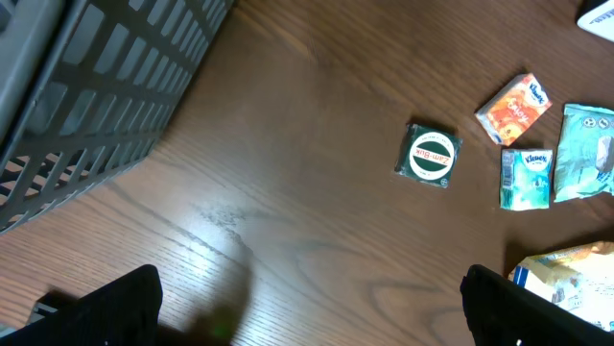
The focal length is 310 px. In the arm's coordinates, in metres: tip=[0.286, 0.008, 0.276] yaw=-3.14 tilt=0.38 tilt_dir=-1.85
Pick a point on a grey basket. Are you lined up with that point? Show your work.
Grey basket: at (122, 59)
Spot straight below the gripper: (281, 180)
Gap right in the picture ≈ -0.093 m
Gap up in the picture ≈ 0.089 m
Picture right, in the arm's axes = (cos(yaw), sin(yaw)) = (cos(-3.14), sin(-3.14)) = (-1.000, -0.002)
Picture up, in the arm's axes = (-sin(yaw), cos(yaw)) = (0.002, -1.000)
Move = gap right * picture right + gap up * picture up = -0.093 * (-1.000, -0.002) + 0.089 * (0.002, -1.000) = (0.093, -0.089) m
Target = tip + move = (0.286, 0.008) + (0.093, -0.089) = (0.379, -0.081) m
Length of the move = sqrt(0.093^2 + (-0.089)^2) = 0.129 m
Lined up (within 0.02 m)? 0.129 >= 0.02, so no
